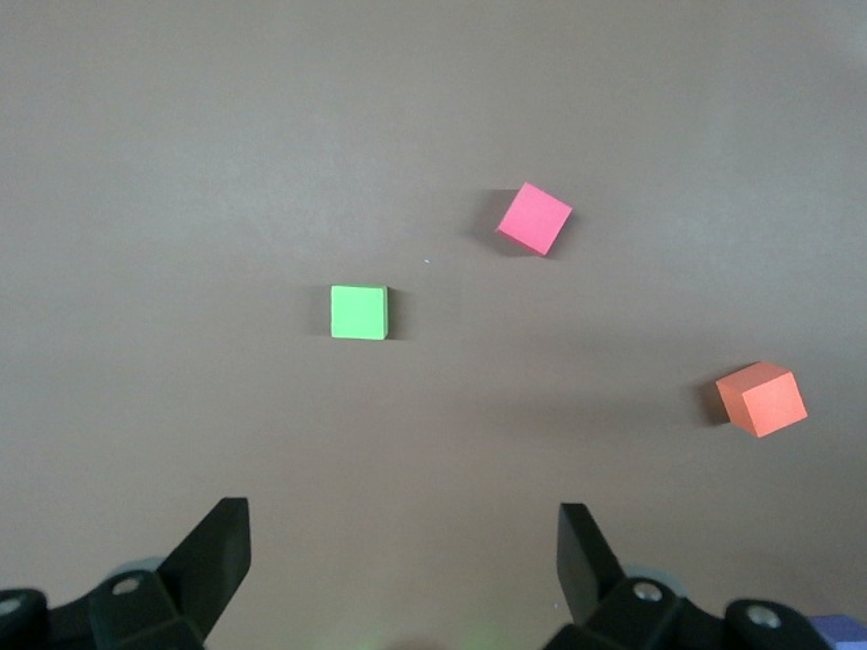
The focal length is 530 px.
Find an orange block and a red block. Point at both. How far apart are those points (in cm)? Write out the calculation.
Orange block: at (760, 396), depth ≈ 60.2 cm
Red block: at (534, 220), depth ≈ 58.3 cm
Difference across the image ≈ 33.2 cm
Depth difference = 60.2 − 58.3 = 1.9 cm
Distance = √(difference across the image² + depth difference²) = √(33.2² + 1.9²) = 33.3 cm
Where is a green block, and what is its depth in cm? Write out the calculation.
Location: (359, 308)
Edges: (332, 312), (386, 312)
Span in pixels = 386 − 332 = 54 px
Actual span ≈ 6.2 cm
Distance = focal length × actual span / span in pixels = 530 × 6.2 / 54 = 60.9 cm
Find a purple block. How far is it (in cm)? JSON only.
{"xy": [847, 629], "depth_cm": 67.8}
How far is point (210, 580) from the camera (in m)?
0.125
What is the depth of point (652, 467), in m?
0.680
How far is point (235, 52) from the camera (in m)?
0.617
